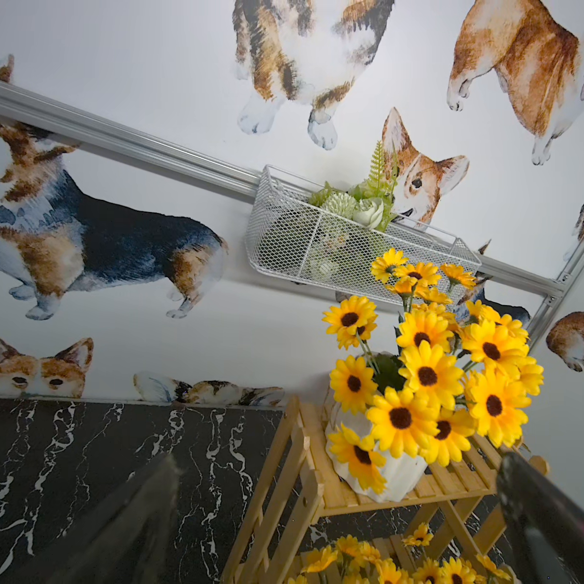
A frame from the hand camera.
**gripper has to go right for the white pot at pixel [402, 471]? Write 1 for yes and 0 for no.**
1

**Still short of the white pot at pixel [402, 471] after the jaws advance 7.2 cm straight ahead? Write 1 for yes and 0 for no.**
1

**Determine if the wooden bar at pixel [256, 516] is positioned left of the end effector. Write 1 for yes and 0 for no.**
1

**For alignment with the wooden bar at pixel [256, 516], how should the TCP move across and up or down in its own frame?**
It's 3.5 in left and 11.0 in down in the gripper's frame.

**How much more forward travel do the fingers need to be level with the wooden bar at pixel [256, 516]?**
5.8 in from the fingertips.

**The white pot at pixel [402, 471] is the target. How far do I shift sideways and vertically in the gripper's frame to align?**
The in-plane displacement from the gripper axis to the white pot at pixel [402, 471] amounts to 1.9 in right and 5.8 in down.

